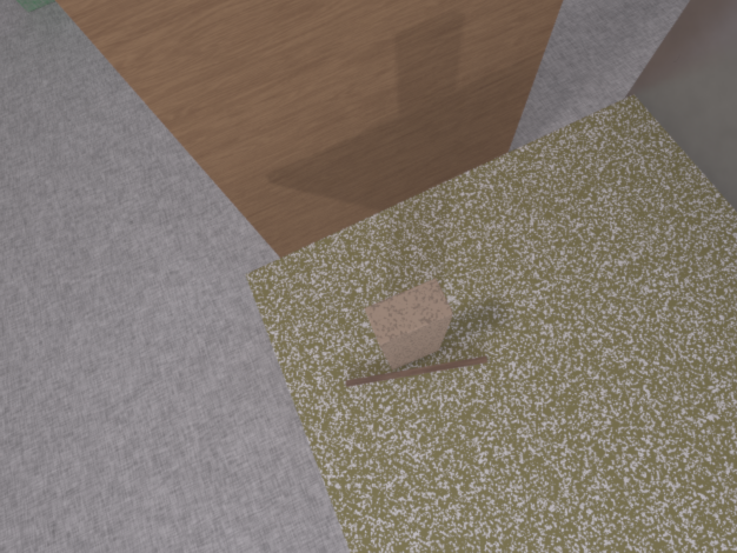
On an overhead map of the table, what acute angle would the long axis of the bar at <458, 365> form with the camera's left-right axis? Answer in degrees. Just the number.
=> 9
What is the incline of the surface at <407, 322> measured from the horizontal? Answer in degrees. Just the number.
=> 0
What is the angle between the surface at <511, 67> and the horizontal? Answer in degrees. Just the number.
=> 90
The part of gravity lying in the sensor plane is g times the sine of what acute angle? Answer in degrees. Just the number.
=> 19
